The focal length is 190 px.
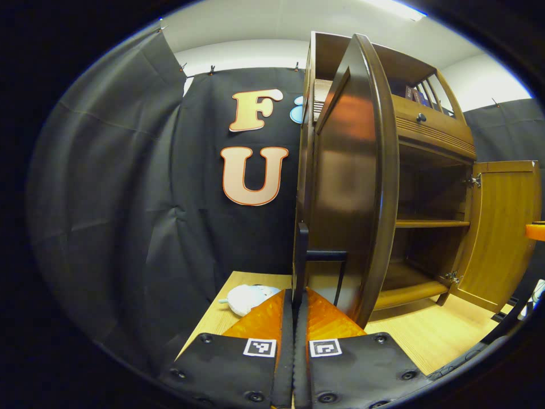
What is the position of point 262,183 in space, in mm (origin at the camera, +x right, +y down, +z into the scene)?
(-49, -116, 865)

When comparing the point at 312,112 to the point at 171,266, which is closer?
the point at 312,112

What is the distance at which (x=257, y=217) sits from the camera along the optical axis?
2.928ft

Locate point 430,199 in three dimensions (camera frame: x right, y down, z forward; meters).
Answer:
(0.661, -0.028, 0.557)

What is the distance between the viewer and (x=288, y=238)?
2.889 ft

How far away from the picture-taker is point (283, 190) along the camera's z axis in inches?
33.94

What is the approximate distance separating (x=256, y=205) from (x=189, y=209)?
372 mm

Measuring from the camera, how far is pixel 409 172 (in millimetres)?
641

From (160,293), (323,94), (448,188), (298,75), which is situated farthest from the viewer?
(298,75)

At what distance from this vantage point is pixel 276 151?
32.90 inches

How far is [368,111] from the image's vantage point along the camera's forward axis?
10.0cm

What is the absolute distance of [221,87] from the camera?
889 mm

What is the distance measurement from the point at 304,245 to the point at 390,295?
547mm

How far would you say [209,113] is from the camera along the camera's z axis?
90.0cm

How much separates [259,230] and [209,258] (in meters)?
0.362

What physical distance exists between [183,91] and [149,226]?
3.110 feet

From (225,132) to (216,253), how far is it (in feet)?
2.444

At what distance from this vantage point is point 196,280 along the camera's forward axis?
2.997 feet

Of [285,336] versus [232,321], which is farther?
[232,321]

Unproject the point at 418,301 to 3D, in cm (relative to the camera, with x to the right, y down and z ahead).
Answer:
(53.2, 42.0, 42.3)

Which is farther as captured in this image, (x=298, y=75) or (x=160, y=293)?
(x=298, y=75)

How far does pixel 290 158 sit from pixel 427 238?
2.507 ft

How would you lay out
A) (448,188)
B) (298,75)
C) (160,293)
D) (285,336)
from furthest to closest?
(298,75), (160,293), (448,188), (285,336)
